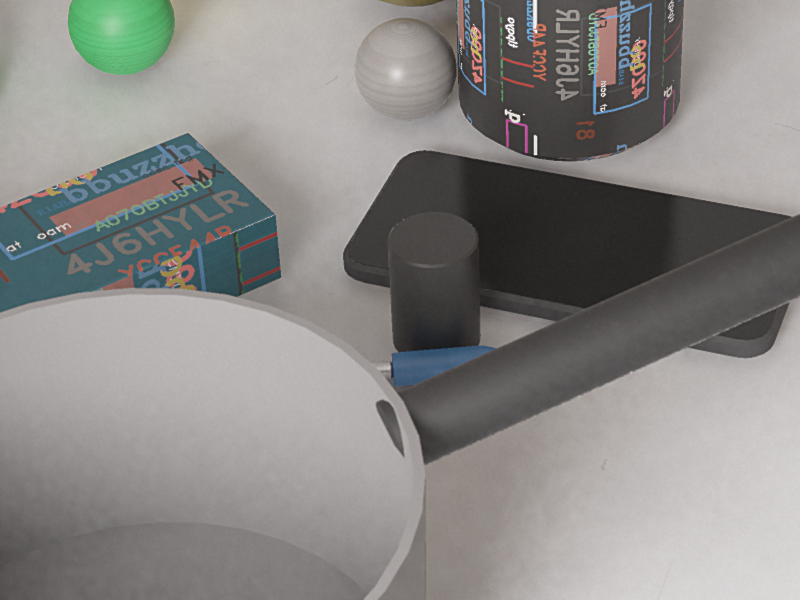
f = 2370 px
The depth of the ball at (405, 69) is 90.0 centimetres.
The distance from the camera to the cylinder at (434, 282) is 78.9 centimetres.
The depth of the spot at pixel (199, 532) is 74.9 centimetres.
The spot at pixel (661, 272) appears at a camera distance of 83.5 centimetres.
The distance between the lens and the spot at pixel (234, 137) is 92.3 centimetres.
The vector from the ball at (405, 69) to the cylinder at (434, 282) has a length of 13.8 centimetres.
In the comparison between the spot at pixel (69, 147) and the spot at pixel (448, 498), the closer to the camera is the spot at pixel (448, 498).
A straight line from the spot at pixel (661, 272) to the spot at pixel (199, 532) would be 19.6 centimetres long.
